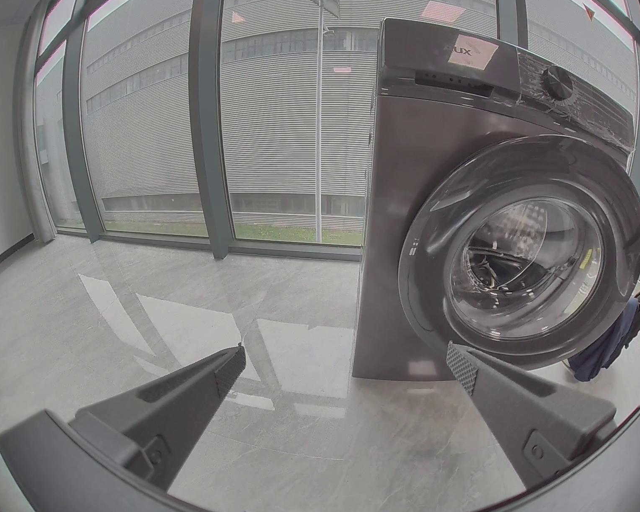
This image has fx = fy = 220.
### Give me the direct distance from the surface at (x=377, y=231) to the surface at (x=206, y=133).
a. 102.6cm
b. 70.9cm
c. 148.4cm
a. 102.6cm

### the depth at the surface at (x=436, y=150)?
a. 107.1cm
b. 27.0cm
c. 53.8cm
b. 27.0cm

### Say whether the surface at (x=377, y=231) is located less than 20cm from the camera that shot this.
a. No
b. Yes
a. No

